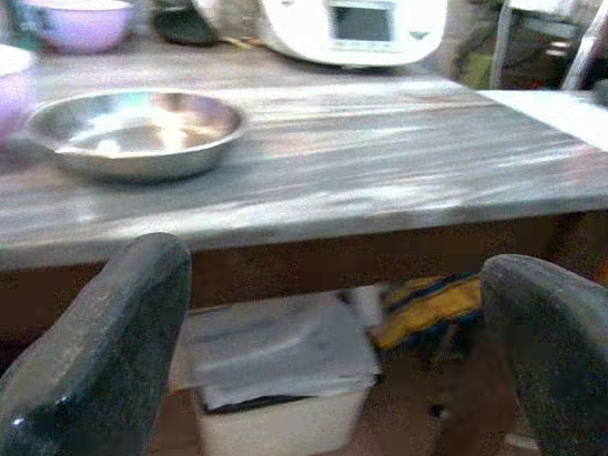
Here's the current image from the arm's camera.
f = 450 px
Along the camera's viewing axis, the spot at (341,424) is 85.2 cm out.
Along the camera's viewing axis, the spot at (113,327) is 6.5 cm out.
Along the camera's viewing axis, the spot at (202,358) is 74.5 cm out.
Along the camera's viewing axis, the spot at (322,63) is 68.6 cm out.
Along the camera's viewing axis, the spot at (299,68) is 65.4 cm out.
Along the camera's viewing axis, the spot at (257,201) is 30.3 cm out.
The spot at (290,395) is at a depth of 75.1 cm.
